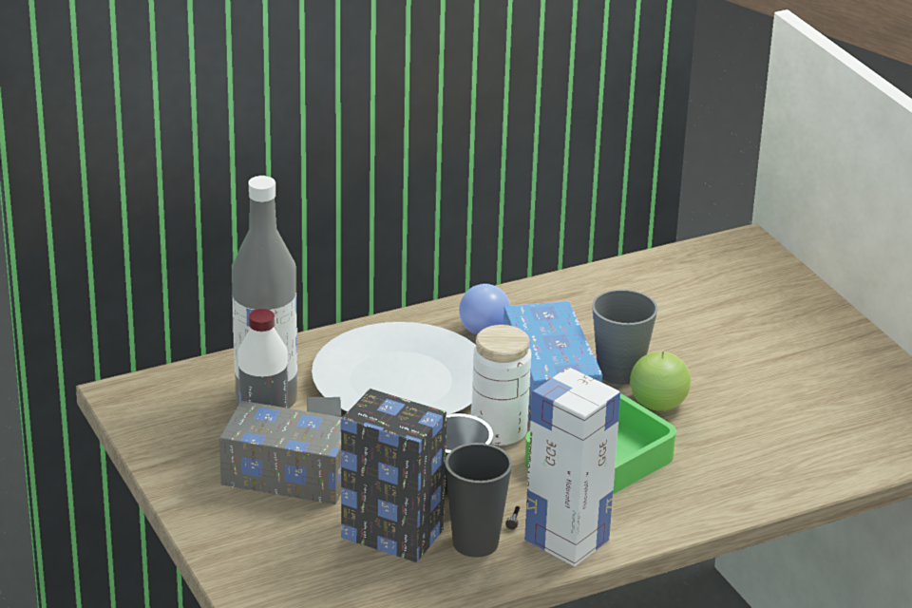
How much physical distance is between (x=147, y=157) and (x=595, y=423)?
82.0 centimetres

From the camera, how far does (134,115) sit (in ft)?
9.783

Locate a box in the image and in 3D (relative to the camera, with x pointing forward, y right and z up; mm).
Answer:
(571, 465), at (2527, 125, -176)

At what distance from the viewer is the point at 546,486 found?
256.7 centimetres

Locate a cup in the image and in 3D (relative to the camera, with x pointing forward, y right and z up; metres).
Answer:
(622, 332), at (2.845, 0.204, -0.034)

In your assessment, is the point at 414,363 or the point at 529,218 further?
the point at 529,218

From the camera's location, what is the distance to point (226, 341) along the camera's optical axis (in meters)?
3.228

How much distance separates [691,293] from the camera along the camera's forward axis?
3086 mm

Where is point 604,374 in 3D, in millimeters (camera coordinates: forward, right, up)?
(2900, 185, -88)

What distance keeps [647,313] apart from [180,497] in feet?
2.074

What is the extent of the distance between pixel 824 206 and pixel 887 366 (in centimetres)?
25.3

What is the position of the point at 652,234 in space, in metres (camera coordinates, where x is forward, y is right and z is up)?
(3.484, 0.294, 0.105)

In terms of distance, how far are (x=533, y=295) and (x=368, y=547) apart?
0.576m

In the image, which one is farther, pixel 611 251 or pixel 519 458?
pixel 611 251

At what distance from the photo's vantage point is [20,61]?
2.871m

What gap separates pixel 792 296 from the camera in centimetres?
308.4

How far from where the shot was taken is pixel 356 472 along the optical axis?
256.4 cm

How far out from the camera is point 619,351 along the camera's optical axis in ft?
9.398

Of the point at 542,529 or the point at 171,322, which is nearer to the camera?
the point at 542,529
